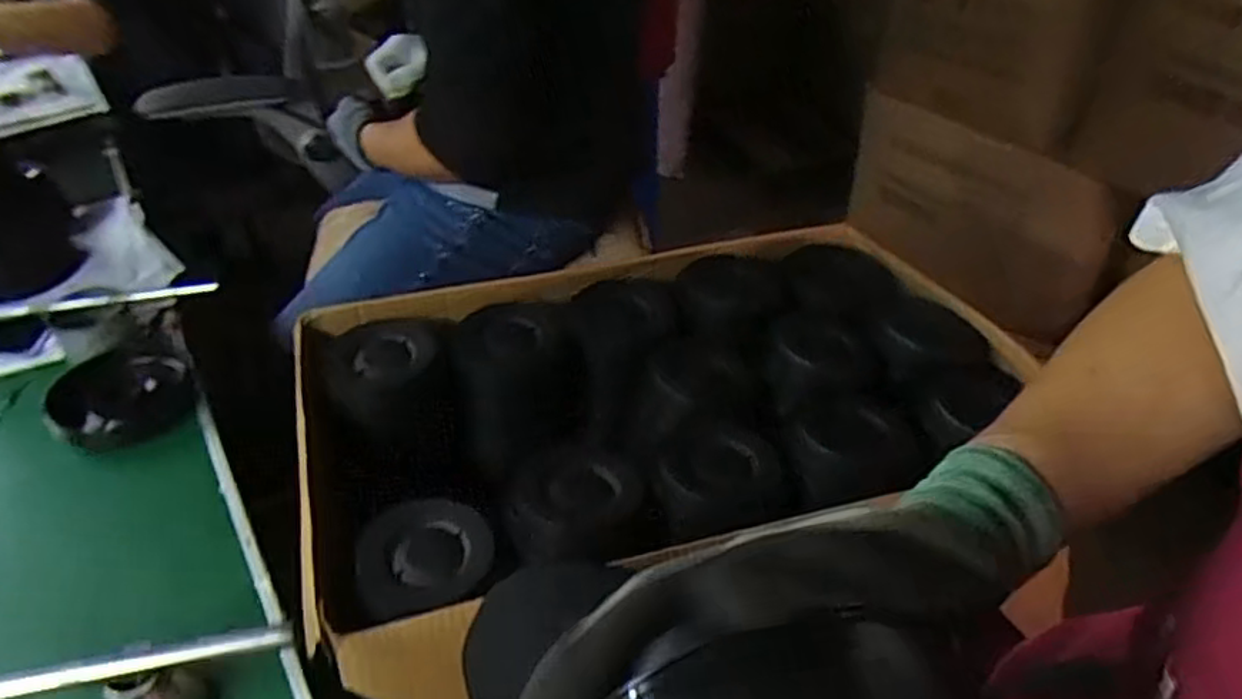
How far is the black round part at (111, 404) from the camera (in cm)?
76.7
